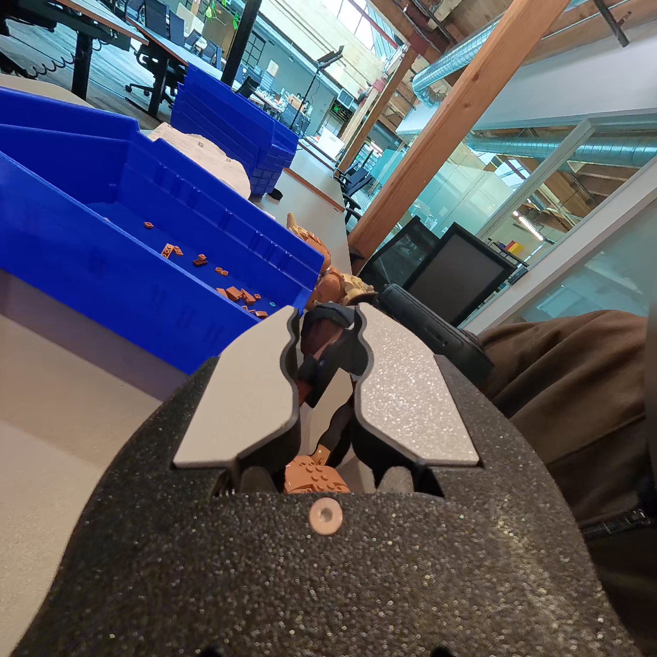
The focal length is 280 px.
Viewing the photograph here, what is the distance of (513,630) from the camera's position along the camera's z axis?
1.49 inches

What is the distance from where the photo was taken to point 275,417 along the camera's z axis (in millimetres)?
73

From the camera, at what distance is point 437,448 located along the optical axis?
0.215 ft

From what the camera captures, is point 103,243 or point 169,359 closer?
point 103,243

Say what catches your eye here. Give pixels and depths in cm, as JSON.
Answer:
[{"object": "white crumpled sheet", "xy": [213, 159], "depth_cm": 62.7}, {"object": "orange studded model", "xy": [314, 479], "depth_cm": 17.9}]

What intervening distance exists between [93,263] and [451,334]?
25.5 centimetres

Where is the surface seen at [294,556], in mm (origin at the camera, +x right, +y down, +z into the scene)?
(-6, 37, 45)

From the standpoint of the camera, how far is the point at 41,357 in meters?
0.194

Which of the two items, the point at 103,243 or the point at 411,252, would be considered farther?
the point at 411,252

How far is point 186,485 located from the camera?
0.191 ft

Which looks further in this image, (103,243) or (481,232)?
(481,232)

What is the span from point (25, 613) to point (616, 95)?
3786 mm

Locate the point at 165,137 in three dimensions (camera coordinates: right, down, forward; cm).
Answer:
(-34.5, -40.6, 58.5)

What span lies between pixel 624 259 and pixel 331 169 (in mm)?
4096

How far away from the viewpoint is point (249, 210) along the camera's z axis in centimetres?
35.9

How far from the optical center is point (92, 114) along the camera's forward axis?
11.00 inches

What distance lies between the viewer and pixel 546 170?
100.17 inches

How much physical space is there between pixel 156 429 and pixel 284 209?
3.726 feet
